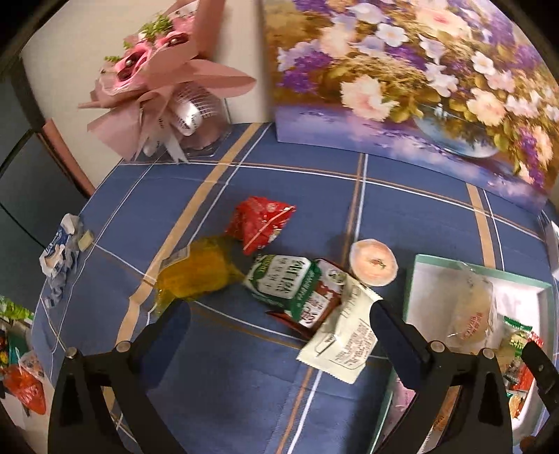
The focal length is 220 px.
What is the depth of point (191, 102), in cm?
24.3
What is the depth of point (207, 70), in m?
0.213
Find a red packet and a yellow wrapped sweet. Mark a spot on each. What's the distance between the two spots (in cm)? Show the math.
Red packet: pixel (260, 221), depth ≈ 21.4 cm
Yellow wrapped sweet: pixel (197, 270), depth ≈ 19.8 cm
Gap across the image ≈ 7.8 cm
Depth gap = 21.4 − 19.8 = 1.6 cm
Distance = √(gap across the image² + depth gap²) = √(7.8² + 1.6²) = 8.0 cm
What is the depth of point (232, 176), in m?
0.327
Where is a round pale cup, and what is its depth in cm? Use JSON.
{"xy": [374, 262], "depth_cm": 17.9}
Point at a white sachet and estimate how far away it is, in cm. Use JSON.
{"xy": [344, 341], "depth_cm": 15.0}
